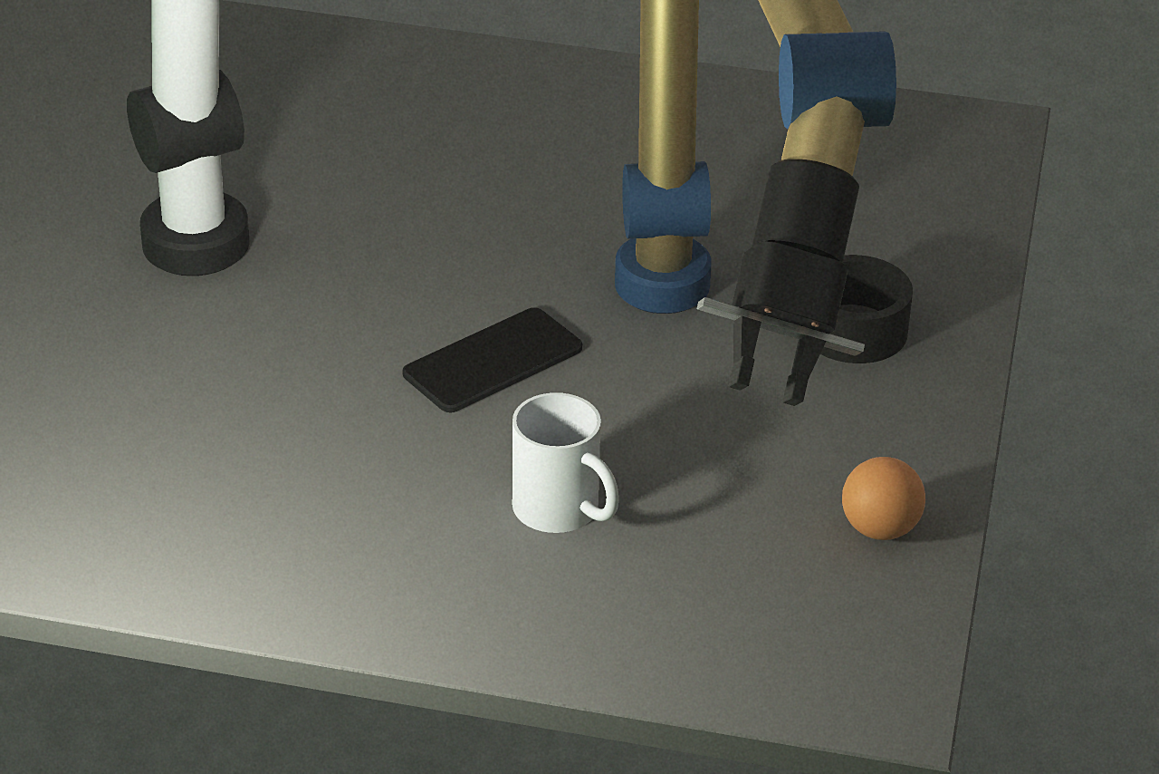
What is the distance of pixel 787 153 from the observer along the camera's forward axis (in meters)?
1.857

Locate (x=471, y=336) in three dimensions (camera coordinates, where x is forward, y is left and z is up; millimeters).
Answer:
(2374, 95, 44)

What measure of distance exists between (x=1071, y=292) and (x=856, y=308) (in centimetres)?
166.2

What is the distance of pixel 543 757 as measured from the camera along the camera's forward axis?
3.261 meters

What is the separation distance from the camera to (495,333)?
2379 mm

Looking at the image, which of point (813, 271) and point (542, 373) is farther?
point (542, 373)

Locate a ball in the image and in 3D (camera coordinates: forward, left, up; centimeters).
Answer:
(884, 498), at (214.2, -24.1, -8.8)

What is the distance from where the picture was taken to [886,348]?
7.759ft

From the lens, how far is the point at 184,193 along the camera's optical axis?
2.415 meters

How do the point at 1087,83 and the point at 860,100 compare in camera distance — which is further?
the point at 1087,83

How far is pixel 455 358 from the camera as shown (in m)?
2.349

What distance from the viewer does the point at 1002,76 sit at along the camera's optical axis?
14.720ft

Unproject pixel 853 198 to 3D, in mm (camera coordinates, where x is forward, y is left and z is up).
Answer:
(1848, -187, 128)

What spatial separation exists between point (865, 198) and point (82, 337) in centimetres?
74.4

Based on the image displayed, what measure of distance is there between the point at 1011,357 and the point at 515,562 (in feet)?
1.679

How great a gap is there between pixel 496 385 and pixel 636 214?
195 millimetres

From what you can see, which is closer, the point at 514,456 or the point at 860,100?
the point at 860,100

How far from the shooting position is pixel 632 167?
237.2 centimetres
